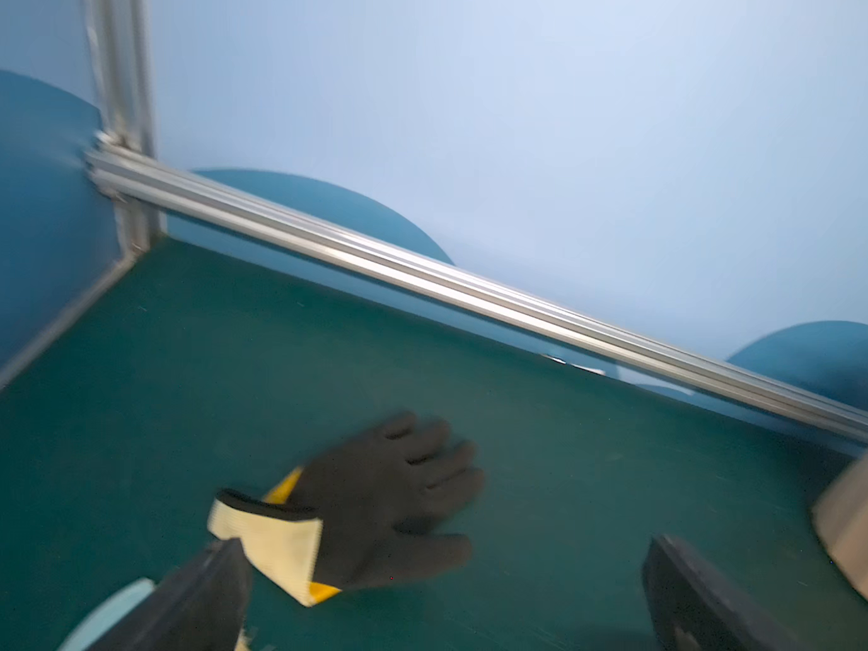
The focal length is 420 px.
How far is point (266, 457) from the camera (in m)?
0.338
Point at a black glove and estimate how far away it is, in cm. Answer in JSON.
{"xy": [334, 534], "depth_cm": 30.1}
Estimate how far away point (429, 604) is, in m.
0.306
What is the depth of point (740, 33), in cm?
36.3
